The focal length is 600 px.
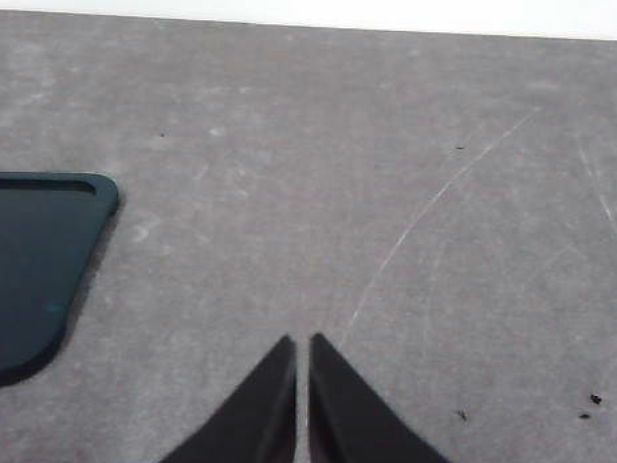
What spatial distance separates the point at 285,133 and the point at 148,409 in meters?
0.27

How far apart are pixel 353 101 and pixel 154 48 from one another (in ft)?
0.72

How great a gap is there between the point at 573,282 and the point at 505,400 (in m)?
0.10

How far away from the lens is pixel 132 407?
0.25 metres

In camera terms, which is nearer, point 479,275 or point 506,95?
point 479,275

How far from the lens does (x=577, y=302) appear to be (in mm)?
325

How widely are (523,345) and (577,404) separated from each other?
0.04 m

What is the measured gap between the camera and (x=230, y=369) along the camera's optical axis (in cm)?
27.0

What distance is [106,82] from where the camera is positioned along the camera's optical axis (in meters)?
0.52

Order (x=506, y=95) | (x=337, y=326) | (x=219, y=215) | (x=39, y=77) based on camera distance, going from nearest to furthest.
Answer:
(x=337, y=326), (x=219, y=215), (x=39, y=77), (x=506, y=95)

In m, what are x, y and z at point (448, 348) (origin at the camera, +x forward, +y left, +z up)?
(0.290, -0.066, -0.055)

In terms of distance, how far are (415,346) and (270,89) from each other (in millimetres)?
315

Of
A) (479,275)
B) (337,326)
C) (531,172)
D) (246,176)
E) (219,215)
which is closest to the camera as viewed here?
(337,326)

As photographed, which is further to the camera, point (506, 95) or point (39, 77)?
point (506, 95)

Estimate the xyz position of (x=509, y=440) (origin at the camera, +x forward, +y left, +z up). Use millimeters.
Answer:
(251, -81, -85)

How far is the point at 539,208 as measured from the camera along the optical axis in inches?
15.73

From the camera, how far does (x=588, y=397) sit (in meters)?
0.27

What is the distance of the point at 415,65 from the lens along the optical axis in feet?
1.99

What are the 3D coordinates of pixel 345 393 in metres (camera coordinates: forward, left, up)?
(0.096, -0.006, -0.026)

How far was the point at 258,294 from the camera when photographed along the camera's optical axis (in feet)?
1.02

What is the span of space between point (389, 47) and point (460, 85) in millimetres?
112

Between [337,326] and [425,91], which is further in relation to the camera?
[425,91]

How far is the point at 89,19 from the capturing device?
2.157 feet
